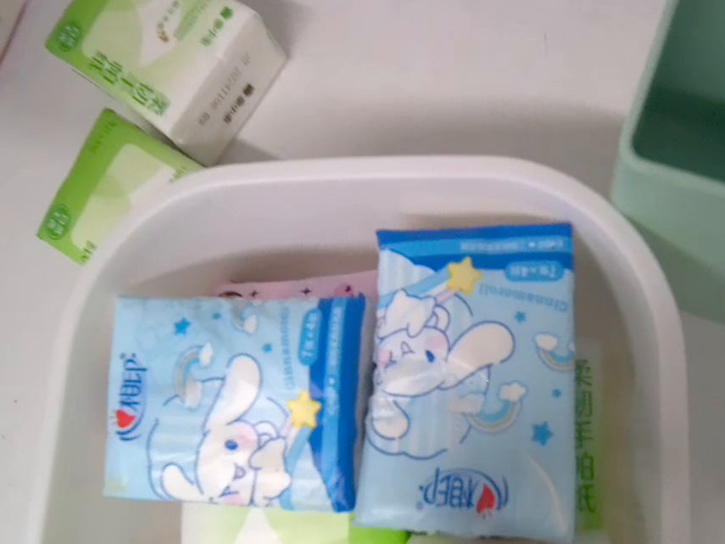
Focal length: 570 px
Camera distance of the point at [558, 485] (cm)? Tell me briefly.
That's 12.3 centimeters.

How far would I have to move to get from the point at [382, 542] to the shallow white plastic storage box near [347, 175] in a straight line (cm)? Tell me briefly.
Looks like 9.9 centimeters.

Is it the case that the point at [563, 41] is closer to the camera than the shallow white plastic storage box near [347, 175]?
nope

